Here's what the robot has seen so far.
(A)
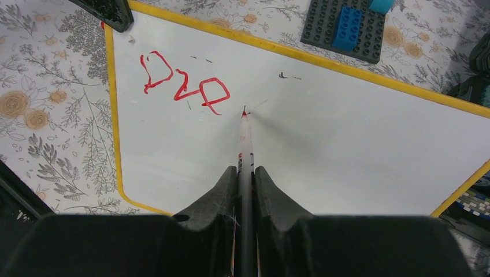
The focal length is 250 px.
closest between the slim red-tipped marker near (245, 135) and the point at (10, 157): the slim red-tipped marker near (245, 135)
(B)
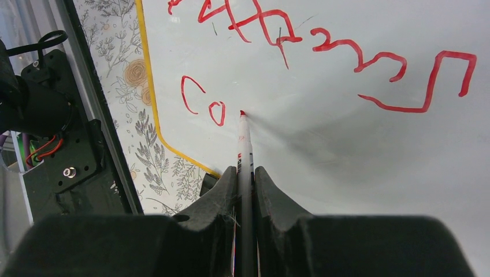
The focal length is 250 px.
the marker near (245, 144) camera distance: 16 centimeters
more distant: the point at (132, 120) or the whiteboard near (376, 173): the point at (132, 120)
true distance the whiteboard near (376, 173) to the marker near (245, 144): 9 centimeters
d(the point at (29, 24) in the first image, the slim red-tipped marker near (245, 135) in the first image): 42 centimeters
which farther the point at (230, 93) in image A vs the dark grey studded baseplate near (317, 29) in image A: the dark grey studded baseplate near (317, 29) in image A
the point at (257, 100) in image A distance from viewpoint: 19 centimeters
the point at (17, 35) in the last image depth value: 39 centimeters
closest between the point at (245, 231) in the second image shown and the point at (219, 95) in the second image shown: the point at (245, 231) in the second image shown
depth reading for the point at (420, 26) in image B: 11 centimeters
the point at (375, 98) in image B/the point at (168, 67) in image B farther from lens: the point at (168, 67) in image B
